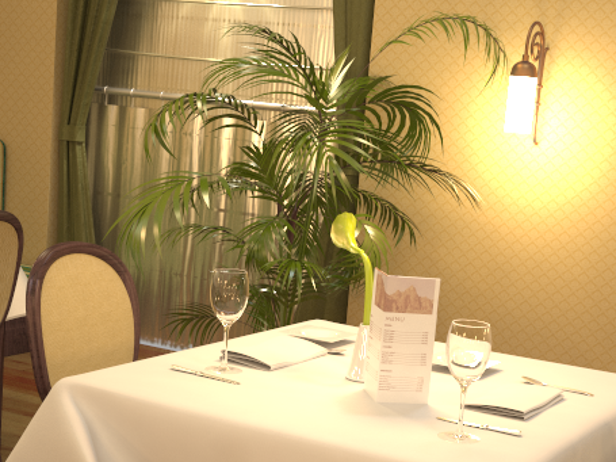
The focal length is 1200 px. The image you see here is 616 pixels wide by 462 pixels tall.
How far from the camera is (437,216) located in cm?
550

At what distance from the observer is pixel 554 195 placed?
206 inches

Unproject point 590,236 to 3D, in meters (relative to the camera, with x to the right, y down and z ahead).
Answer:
(1.22, 0.02, 5.15)

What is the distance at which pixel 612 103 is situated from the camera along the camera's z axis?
5073 mm

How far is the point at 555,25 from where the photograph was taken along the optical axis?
17.0 ft

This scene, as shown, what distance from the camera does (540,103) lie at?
5176 mm

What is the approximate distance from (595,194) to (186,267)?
2.31 meters

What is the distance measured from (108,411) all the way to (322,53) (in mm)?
3795

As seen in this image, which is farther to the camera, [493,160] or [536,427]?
[493,160]

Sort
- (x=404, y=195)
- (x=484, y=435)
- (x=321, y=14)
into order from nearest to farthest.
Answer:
1. (x=484, y=435)
2. (x=404, y=195)
3. (x=321, y=14)

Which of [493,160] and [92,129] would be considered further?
[92,129]

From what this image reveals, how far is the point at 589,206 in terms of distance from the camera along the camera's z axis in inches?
202

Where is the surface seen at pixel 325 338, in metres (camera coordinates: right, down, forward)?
(0.05, 0.28, 3.09)

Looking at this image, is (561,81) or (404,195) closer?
(561,81)

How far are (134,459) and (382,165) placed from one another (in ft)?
9.64

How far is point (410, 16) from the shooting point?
5.52m

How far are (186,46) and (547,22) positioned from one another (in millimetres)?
2064

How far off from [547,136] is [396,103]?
2.52 ft

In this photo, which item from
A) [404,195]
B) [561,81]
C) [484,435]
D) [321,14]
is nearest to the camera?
[484,435]

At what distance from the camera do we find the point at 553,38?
5192mm

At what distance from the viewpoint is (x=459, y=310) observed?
5.47m

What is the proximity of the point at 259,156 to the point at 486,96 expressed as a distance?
3.62 ft

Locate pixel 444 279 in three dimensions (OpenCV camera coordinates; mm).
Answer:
(630, 224, 5499)
